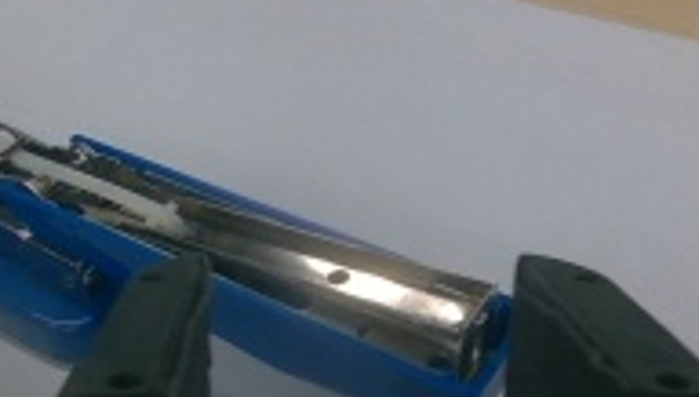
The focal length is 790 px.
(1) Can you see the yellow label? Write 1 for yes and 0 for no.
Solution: 0
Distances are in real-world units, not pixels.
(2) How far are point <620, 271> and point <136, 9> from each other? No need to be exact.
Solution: about 21 centimetres
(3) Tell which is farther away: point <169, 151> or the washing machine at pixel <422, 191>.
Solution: no washing machine in this image
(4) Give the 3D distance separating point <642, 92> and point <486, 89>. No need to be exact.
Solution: about 5 centimetres
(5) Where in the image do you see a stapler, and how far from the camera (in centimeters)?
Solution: <121, 245>, 15 centimetres
